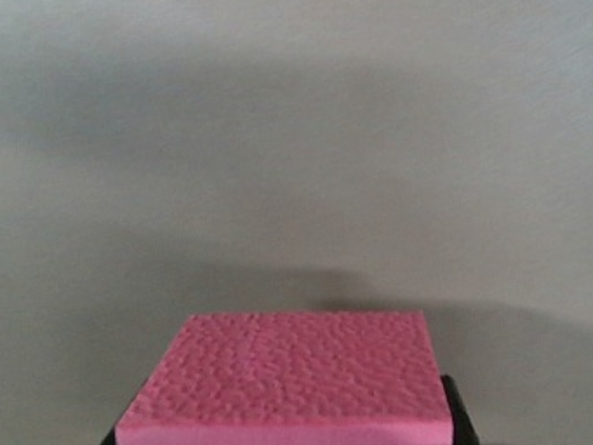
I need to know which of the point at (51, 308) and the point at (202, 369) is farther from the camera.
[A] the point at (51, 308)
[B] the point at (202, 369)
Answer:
[A] the point at (51, 308)
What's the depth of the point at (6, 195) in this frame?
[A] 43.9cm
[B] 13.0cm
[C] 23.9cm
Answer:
[C] 23.9cm
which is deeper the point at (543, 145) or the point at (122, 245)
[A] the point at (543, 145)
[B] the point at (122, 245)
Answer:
[B] the point at (122, 245)
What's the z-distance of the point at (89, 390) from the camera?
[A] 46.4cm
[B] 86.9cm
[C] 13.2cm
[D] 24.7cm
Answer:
[D] 24.7cm
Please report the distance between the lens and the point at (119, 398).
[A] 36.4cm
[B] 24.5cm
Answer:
[B] 24.5cm
